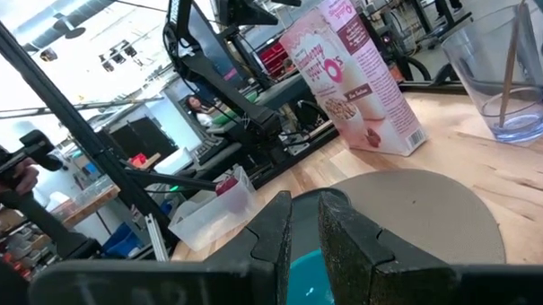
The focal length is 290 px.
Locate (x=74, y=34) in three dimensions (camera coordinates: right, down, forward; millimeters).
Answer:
(-3085, -1845, 4610)

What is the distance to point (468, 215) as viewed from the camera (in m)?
0.303

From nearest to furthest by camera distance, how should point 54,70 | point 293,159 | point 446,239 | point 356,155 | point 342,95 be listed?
point 446,239 < point 342,95 < point 356,155 < point 293,159 < point 54,70

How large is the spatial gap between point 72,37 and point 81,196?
316.0 cm

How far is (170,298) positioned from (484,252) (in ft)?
1.029

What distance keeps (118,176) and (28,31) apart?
4.941m

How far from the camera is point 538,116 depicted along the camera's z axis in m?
0.337

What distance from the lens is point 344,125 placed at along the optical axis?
58.2cm

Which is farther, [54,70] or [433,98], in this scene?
[54,70]

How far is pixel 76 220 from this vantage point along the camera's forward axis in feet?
8.423

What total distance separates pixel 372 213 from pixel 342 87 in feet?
0.726

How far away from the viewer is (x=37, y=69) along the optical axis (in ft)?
2.211

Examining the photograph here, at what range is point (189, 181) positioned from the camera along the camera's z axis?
79.2cm

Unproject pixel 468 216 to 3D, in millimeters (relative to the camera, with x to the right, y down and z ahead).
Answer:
(209, 68, 303)

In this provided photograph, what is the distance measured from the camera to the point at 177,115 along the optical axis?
5.017m

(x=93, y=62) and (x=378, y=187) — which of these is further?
(x=93, y=62)

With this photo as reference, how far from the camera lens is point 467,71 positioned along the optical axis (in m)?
0.341

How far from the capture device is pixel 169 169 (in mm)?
1655

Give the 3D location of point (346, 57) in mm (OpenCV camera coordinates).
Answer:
(117, -146, 449)

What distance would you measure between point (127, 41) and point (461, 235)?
5.587 m

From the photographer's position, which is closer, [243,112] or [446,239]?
[446,239]

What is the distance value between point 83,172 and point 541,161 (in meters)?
4.652

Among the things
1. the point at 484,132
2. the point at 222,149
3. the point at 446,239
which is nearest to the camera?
the point at 446,239
